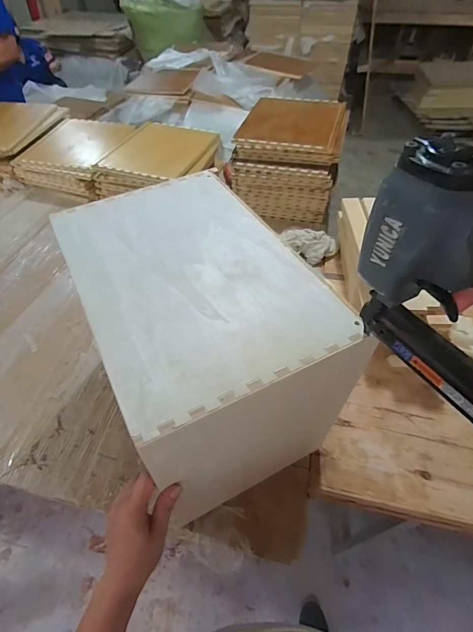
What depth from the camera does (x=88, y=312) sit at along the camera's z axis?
0.38 m

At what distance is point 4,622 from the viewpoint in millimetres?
974

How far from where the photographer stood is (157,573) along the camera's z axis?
3.688ft

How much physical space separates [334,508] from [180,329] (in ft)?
3.76

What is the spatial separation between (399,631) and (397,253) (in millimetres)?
1339

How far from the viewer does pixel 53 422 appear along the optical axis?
0.63 meters

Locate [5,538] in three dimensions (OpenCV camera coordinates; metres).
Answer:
(-0.806, 0.776, 1.119)

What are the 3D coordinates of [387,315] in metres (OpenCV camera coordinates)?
(0.135, 0.001, 0.328)

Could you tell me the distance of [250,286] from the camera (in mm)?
414

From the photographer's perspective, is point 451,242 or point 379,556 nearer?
point 451,242

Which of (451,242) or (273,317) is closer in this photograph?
(451,242)

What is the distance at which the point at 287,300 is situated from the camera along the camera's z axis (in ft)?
1.30

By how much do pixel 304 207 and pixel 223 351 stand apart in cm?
79.5

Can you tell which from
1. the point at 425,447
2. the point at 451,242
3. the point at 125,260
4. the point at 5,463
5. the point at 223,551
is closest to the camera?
the point at 451,242

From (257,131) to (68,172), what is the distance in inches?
23.36

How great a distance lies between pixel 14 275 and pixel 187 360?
0.79m

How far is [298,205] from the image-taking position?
3.413ft

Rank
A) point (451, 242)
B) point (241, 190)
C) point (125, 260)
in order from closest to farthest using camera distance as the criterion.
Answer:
point (451, 242)
point (125, 260)
point (241, 190)

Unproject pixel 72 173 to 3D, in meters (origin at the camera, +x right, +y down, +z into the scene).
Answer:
(-0.515, -0.439, 1.087)

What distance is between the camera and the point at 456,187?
0.23m

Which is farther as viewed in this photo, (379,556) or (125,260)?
(379,556)

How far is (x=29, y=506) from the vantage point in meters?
1.19

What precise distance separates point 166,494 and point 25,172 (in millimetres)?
1187
